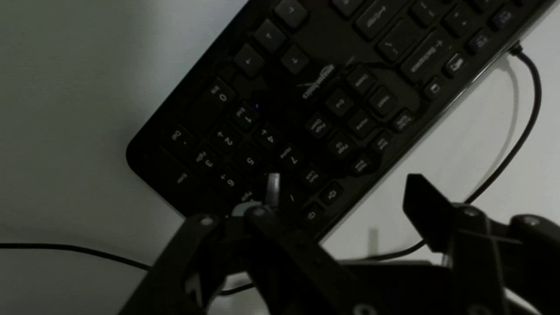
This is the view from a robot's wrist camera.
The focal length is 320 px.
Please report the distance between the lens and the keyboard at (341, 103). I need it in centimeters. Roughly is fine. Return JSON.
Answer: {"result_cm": 20}
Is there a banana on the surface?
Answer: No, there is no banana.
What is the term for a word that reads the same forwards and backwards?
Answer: Such a word is called a palindrome.
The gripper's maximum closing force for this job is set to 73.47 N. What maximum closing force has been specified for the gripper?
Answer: 73.47 N.
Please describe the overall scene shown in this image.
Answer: A dark computer keyboard lies at an angle on a plain, pale surface, with dark cable visible nearby. Black mechanical gripper parts extend into view from the bottom of the image. The lighting is rather dim.
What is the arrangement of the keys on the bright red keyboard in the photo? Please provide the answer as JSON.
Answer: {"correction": "The keyboard is black, not bright red.", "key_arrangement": "The keys are laid out in rows, including a block of number keys."}
